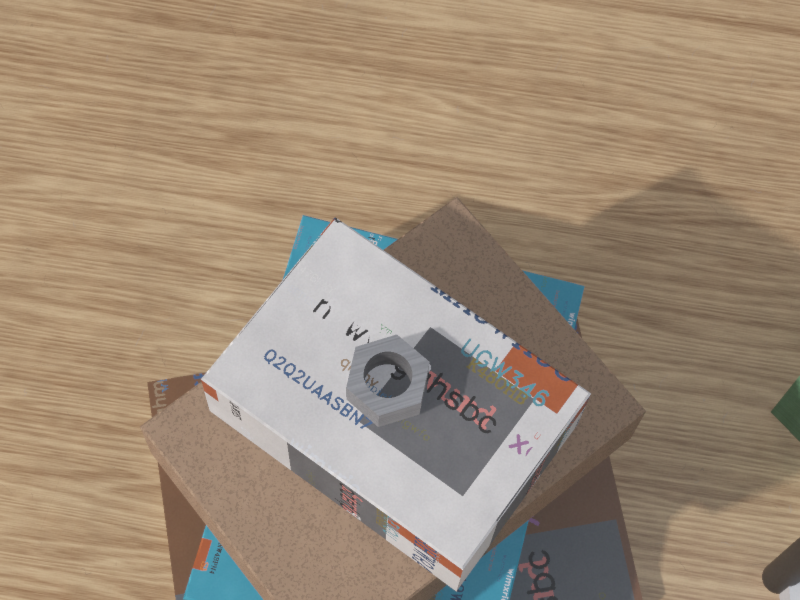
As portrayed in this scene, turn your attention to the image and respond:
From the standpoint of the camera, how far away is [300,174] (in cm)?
74.9

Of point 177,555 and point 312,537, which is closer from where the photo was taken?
point 312,537

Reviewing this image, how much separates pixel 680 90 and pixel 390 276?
9.88 inches

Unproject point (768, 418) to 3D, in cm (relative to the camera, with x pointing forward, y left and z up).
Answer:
(71.3, -16.0, -5.2)

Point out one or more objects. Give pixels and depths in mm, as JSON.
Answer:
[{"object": "nut", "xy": [394, 356], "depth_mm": 558}]

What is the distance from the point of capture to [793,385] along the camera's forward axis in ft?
2.22

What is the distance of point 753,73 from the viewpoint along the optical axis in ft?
2.54

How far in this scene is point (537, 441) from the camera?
1.832 feet

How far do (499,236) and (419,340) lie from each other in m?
0.18

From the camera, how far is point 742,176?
2.475 ft

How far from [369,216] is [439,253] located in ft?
0.41

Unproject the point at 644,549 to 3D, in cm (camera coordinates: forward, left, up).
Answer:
(69.1, -10.3, -10.5)

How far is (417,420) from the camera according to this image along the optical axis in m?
0.56

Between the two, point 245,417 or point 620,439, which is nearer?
point 245,417

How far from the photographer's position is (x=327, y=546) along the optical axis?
22.93 inches

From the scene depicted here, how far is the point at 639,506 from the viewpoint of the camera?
697 millimetres

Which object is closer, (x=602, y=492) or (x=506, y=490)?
(x=506, y=490)

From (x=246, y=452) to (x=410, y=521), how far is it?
78 mm
